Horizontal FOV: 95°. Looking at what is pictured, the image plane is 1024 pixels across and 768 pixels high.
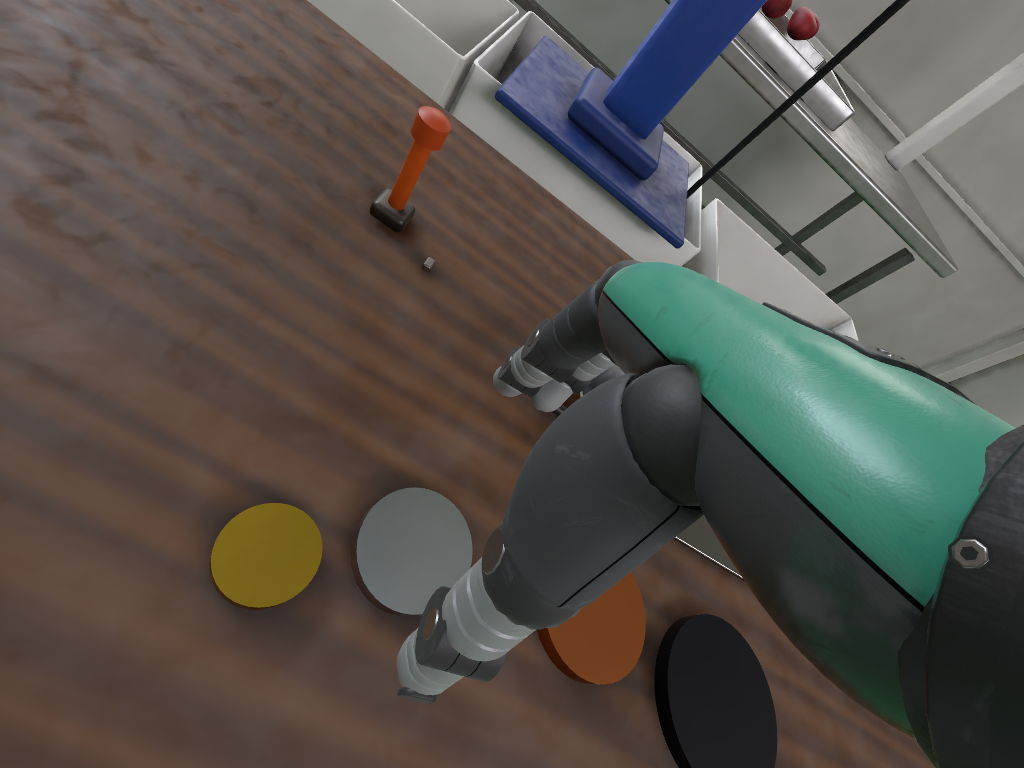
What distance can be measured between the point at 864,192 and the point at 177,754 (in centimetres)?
225.2

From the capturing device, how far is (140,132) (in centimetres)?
35.5

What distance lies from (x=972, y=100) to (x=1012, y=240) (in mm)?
1511

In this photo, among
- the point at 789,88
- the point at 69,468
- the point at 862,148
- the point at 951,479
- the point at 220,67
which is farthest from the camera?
the point at 862,148

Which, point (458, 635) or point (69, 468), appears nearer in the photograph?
point (458, 635)

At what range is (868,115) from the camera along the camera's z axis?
2.651 meters

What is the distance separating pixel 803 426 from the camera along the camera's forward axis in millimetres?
71

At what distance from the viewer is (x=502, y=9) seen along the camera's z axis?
1153mm

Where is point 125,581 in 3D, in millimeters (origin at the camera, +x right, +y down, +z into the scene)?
(-196, 100, 237)

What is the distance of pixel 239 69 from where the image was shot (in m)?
0.437

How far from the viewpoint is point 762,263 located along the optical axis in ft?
4.541

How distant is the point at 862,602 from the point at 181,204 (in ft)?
1.433

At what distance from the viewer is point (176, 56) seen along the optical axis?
0.405 m

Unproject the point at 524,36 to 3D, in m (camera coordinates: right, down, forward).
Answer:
(0.033, -0.914, 1.232)

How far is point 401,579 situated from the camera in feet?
0.965

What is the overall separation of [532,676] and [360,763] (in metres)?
0.119

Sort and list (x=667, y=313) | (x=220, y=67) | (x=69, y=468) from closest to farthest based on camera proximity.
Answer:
(x=667, y=313) → (x=69, y=468) → (x=220, y=67)

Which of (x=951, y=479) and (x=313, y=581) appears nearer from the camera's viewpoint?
(x=951, y=479)

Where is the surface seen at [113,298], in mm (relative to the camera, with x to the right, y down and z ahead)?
(-250, -54, 294)

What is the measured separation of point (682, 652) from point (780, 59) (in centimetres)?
193.4

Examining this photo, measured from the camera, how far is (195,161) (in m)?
0.368

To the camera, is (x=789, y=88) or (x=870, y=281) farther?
(x=870, y=281)

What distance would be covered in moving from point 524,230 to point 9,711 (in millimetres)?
536
